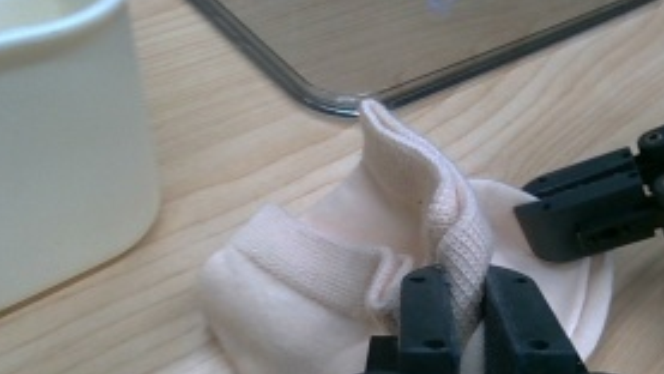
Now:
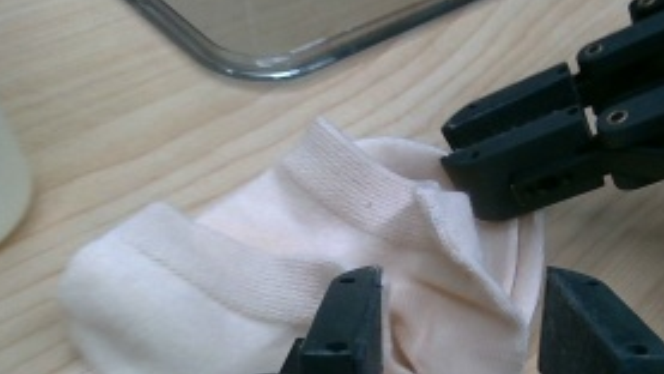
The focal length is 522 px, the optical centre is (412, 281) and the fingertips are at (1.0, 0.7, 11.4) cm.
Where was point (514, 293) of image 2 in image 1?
[581, 319]
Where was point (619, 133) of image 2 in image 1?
out of view
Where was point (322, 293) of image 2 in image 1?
[397, 291]
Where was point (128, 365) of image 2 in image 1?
[247, 355]
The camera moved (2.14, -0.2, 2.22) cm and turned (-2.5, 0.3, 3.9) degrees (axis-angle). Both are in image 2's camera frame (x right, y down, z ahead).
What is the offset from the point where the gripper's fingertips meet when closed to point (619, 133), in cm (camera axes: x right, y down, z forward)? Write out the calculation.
Same point in image 1: out of view, so can't triangulate
Depth ≈ 12.1 cm
Right of the camera = (x − centre x) × depth / focal length = (619 − 412) × 12.1 / 522 = 4.8 cm
Down from the camera = (y − centre y) × depth / focal length = (133 − 281) × 12.1 / 522 = -3.4 cm
From the fingertips = (right, down, depth) − fingertips = (4.8, -3.4, 12.1) − (1.0, 0.7, 11.4) = (3.8, -4.1, 0.7) cm
If I closed now, would that point be between the fingertips? no
